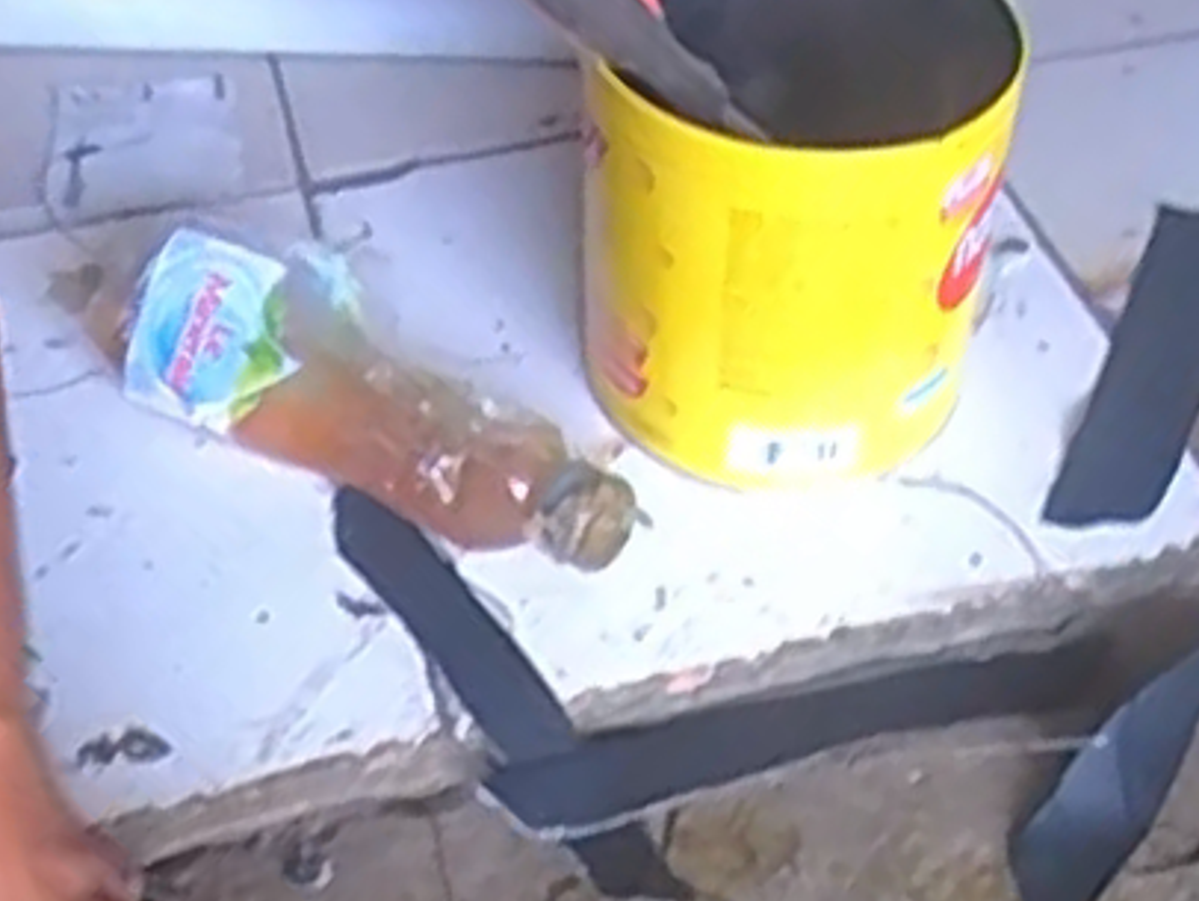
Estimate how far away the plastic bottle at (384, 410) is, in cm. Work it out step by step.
Opposite edges: (80, 271), (639, 525)
Actual size ≈ 22.0 cm
Size in the image = √((639 - 80)² + (525 - 271)²) = 614 px
Focal length ≈ 1720 px
Depth = focal length × actual size / size in the image = 1720 × 22.0 / 614 = 61.6 cm
